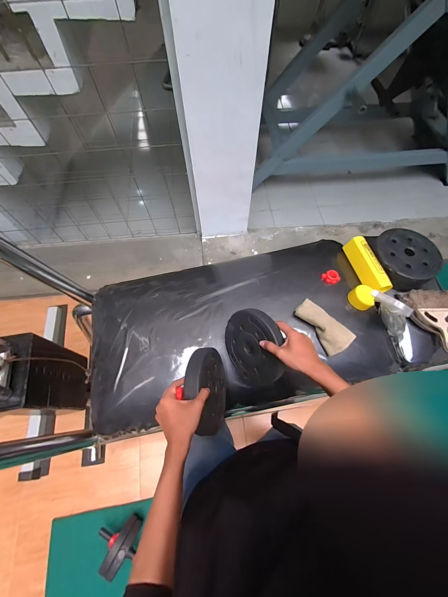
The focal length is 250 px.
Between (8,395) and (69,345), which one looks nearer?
(8,395)

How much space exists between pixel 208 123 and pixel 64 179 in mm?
1587

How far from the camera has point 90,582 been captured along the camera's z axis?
0.99 metres

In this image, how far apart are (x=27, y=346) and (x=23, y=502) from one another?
2.732 feet

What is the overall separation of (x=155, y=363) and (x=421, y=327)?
0.75m

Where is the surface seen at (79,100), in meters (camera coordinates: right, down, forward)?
(-0.819, -1.116, 1.419)

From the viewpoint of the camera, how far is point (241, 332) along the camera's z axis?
1.937 feet

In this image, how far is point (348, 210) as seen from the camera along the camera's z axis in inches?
79.37

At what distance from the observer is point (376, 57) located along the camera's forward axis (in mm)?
1525

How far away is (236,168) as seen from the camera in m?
1.14

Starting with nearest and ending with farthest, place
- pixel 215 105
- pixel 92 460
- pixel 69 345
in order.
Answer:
pixel 215 105, pixel 92 460, pixel 69 345

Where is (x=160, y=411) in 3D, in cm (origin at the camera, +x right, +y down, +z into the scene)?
(-11.3, 20.1, 44.6)

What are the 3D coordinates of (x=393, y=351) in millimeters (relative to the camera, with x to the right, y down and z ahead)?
(469, 146, 695)

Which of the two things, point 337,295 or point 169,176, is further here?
point 169,176

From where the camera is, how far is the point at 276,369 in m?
0.53

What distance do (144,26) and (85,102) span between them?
50.9 cm

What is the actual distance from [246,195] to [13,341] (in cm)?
112.0

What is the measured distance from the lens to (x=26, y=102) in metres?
1.04

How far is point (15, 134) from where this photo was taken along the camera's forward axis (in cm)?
110.1

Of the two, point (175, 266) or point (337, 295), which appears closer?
point (337, 295)

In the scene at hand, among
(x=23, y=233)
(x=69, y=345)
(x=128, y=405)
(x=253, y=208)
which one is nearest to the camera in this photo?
(x=128, y=405)

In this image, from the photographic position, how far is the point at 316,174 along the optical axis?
2053 mm

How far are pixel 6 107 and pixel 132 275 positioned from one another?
2.857ft
